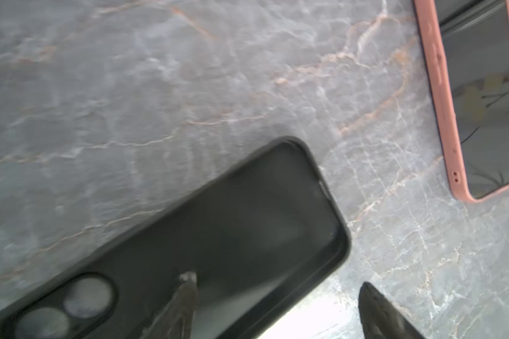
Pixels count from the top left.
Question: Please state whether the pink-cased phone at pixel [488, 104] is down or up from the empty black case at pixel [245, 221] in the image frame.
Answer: up

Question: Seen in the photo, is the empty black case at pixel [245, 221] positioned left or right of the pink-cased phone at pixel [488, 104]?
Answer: left

